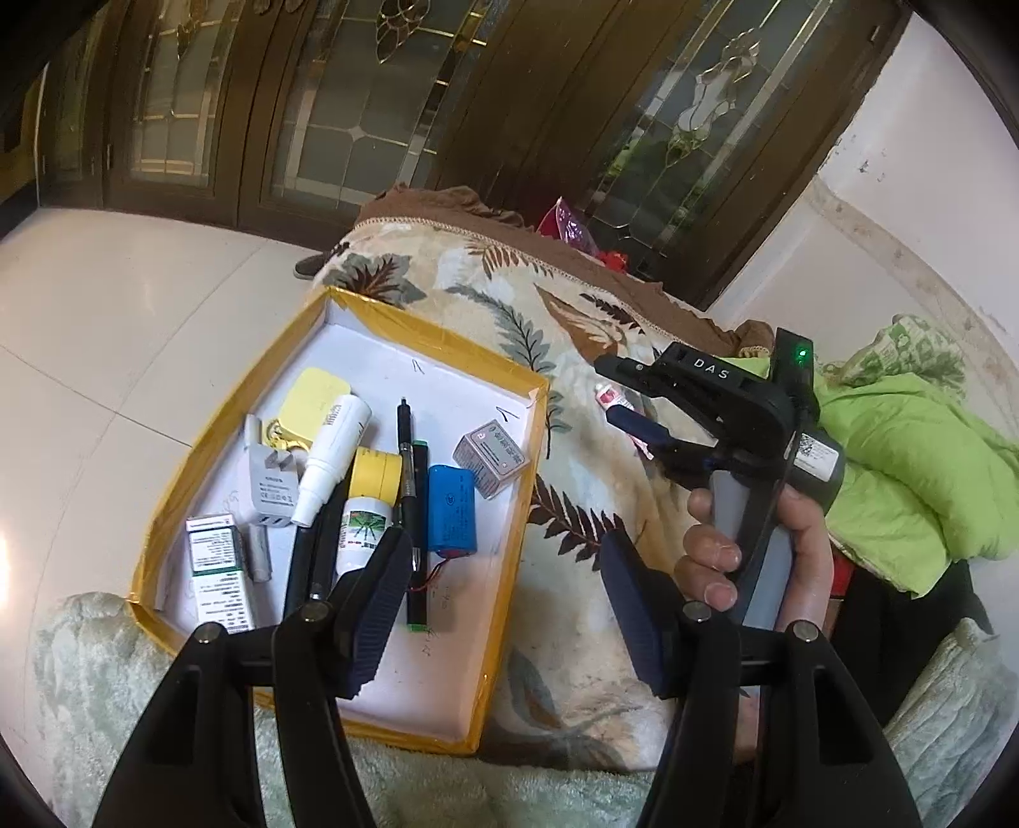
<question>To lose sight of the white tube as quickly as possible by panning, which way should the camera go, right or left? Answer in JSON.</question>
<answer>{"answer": "right"}</answer>
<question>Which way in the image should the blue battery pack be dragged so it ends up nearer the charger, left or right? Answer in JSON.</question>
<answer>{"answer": "left"}</answer>
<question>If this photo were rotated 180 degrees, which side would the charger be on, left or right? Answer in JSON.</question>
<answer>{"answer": "right"}</answer>
